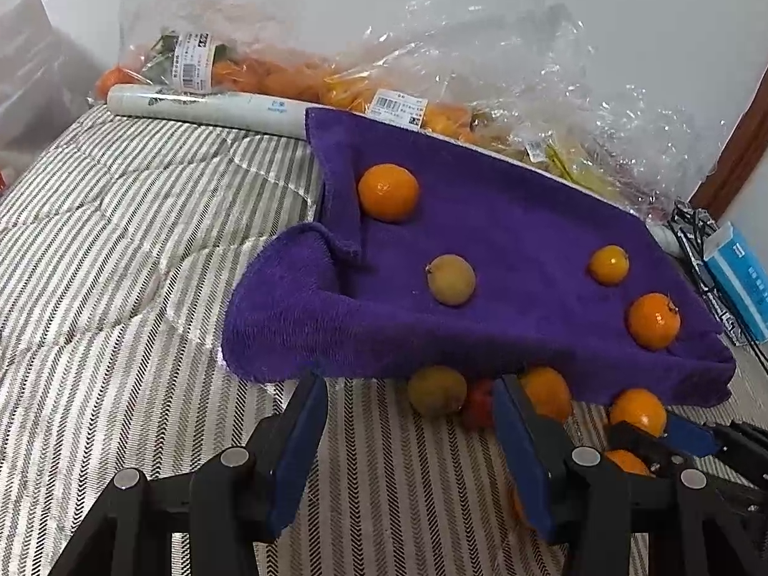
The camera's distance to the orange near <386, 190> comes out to two hundred thirty-eight millimetres.
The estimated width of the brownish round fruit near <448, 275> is twenty-six millimetres.
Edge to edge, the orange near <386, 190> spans forty millimetres.
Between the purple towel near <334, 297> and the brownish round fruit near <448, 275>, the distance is seventy-six millimetres.
